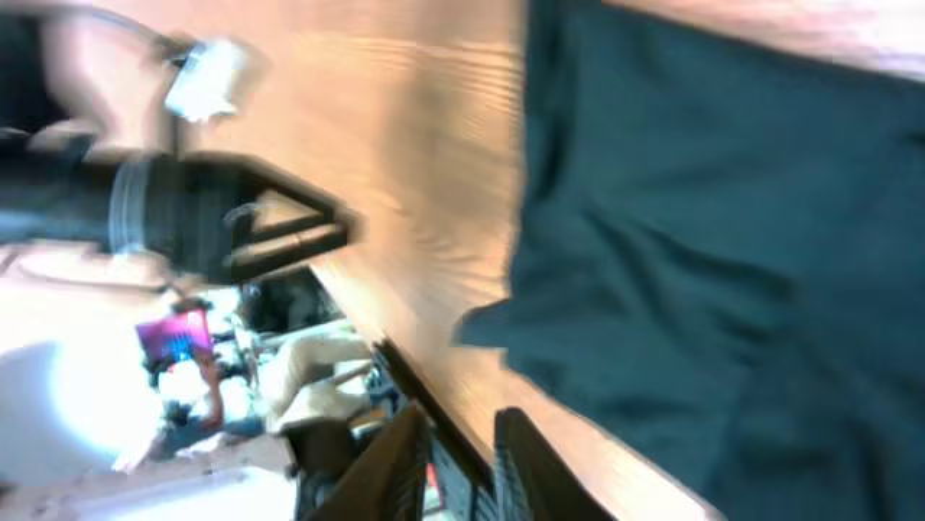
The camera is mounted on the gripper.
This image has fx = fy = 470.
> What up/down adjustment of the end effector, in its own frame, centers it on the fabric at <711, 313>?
down by 4.6 cm
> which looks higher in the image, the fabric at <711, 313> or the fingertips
the fabric at <711, 313>
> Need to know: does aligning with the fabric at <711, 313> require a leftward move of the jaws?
nope
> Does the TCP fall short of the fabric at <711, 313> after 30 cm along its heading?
nope
